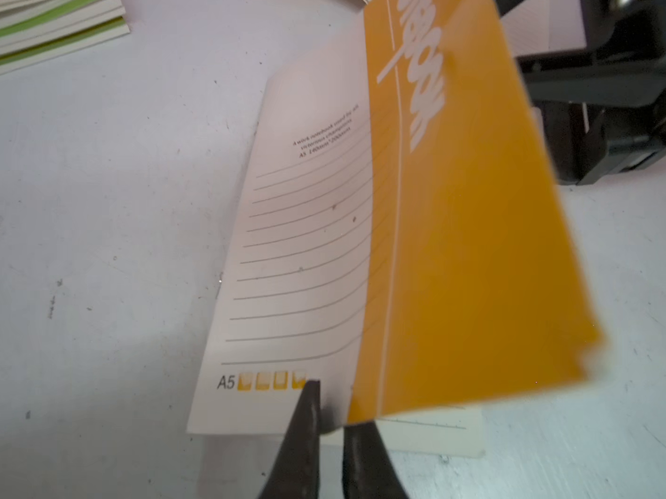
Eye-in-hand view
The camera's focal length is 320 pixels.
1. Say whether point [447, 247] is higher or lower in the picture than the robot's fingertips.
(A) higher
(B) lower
A
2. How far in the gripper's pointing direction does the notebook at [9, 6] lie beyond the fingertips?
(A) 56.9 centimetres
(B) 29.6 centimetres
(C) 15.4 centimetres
C
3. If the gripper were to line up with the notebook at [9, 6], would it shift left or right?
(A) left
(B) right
A
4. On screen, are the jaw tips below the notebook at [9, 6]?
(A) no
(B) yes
B
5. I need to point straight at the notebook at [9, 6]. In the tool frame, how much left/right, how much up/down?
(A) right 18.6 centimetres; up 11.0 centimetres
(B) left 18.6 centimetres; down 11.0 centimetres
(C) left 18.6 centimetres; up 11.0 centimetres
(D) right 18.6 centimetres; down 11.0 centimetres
C
